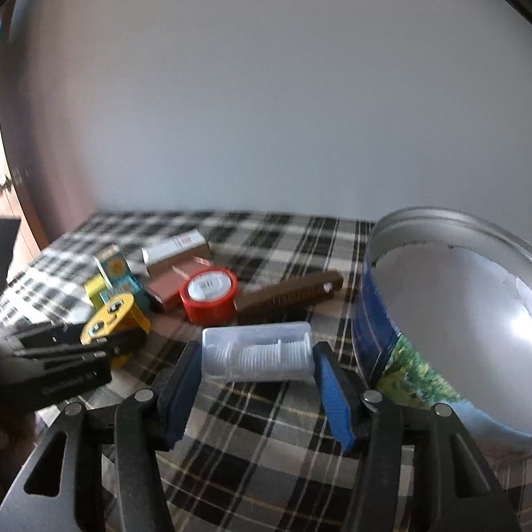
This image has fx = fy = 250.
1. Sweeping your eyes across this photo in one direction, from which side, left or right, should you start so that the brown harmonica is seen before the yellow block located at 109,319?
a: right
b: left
a
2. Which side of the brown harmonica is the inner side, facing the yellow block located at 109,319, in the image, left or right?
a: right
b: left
b
